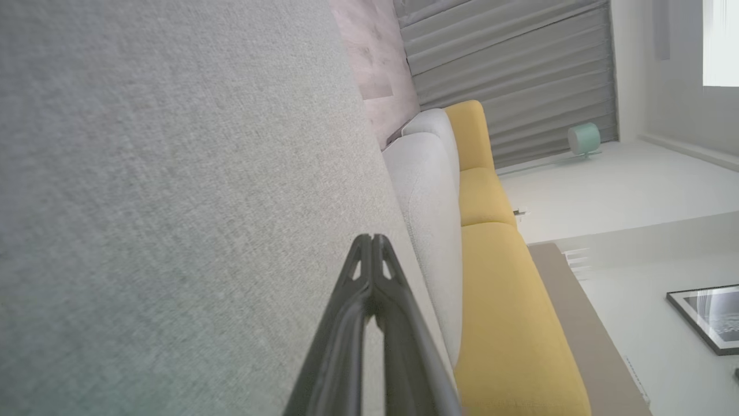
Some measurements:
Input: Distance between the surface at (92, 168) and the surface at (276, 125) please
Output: 101 millimetres
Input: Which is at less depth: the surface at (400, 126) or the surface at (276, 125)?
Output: The surface at (276, 125)
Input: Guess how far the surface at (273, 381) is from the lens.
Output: 140 millimetres
